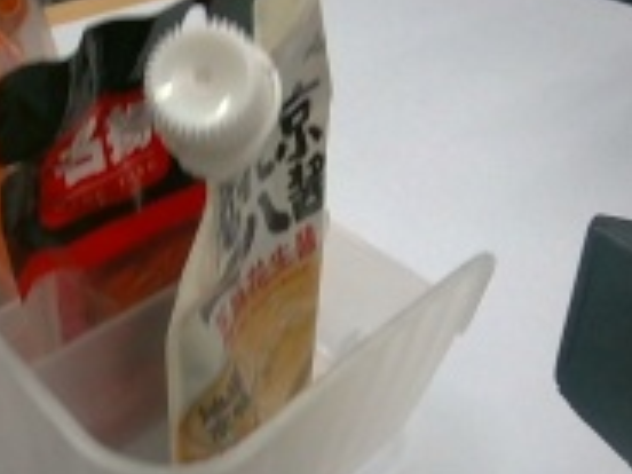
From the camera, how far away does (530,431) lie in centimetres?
28.4

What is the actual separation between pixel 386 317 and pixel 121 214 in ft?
0.36

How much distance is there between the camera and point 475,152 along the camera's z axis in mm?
438

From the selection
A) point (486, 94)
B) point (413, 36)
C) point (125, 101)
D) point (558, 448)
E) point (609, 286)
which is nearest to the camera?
point (609, 286)

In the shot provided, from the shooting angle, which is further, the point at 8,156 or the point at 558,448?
the point at 558,448

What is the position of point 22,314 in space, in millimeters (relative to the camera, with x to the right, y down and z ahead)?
(-79, 21, 191)

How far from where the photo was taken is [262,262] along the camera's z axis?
174mm

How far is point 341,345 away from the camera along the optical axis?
284 millimetres

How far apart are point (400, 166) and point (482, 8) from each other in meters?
0.25

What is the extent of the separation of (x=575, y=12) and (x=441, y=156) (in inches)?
10.47

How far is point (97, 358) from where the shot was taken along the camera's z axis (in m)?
0.20

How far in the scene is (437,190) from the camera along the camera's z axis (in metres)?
0.40

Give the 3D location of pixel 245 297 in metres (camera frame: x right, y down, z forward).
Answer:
(-0.016, 0.014, 0.171)

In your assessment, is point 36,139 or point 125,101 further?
point 125,101

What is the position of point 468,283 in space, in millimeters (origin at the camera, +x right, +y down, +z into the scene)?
(39, 12, 206)

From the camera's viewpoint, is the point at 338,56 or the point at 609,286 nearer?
the point at 609,286

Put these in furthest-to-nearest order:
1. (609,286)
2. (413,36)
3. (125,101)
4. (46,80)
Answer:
(413,36) > (125,101) > (46,80) > (609,286)

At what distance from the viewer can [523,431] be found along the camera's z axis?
0.28 metres

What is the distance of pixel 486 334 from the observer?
321 mm

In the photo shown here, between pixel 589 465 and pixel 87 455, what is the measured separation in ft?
0.65

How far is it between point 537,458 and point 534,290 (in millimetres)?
93

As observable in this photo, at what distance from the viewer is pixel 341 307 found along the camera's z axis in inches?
10.92
